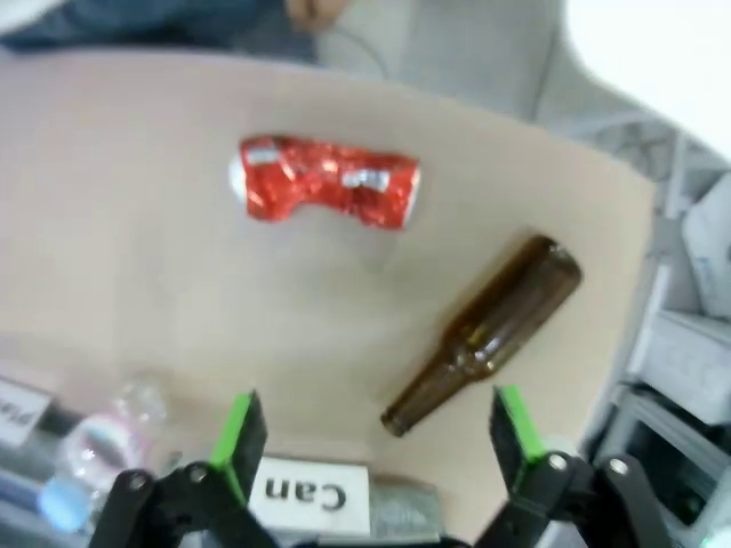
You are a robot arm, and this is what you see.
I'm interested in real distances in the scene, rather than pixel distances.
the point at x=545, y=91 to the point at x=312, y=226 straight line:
120 cm
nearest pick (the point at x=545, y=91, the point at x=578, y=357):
the point at x=578, y=357
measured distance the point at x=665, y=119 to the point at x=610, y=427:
135 cm
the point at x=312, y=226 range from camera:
31 cm
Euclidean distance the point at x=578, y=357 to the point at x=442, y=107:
26 cm
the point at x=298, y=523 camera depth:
29 cm
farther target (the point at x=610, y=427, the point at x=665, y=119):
the point at x=610, y=427
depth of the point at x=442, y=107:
30 cm
